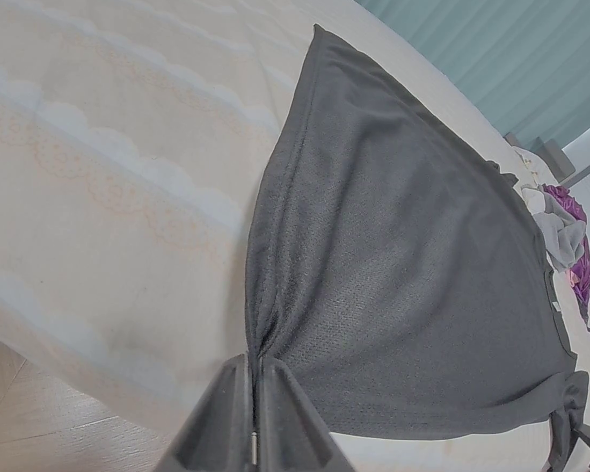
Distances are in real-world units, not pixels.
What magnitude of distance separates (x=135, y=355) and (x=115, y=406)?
0.035 meters

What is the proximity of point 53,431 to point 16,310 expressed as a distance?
433mm

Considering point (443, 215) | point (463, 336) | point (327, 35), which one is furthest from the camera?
point (327, 35)

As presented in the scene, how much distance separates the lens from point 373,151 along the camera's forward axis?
22.6 centimetres

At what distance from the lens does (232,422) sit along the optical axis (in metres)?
0.062

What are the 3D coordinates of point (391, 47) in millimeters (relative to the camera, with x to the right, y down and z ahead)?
(268, -488, 630)

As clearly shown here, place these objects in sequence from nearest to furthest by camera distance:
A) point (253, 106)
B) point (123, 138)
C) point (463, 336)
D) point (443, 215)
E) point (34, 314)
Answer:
point (34, 314)
point (123, 138)
point (253, 106)
point (463, 336)
point (443, 215)

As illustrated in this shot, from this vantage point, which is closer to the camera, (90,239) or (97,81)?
(90,239)

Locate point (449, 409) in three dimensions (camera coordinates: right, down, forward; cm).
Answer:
(10.7, 11.7, 16.1)

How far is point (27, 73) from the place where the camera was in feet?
0.294

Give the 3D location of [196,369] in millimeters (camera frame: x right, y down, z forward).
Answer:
(-37, 52, 97)

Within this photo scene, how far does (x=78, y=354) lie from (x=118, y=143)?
0.304ft

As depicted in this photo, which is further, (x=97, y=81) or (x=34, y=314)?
(x=97, y=81)

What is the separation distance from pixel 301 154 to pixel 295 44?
0.636 feet

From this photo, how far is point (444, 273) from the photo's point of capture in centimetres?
20.9

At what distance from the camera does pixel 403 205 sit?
216 mm

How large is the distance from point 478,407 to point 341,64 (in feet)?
1.151

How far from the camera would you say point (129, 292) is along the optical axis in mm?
91

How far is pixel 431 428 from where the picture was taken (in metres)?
0.149

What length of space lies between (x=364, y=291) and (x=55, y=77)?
0.677 feet

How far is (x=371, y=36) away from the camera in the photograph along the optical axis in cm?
55.8

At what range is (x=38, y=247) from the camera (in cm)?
7.7

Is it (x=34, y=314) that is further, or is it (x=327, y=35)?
(x=327, y=35)
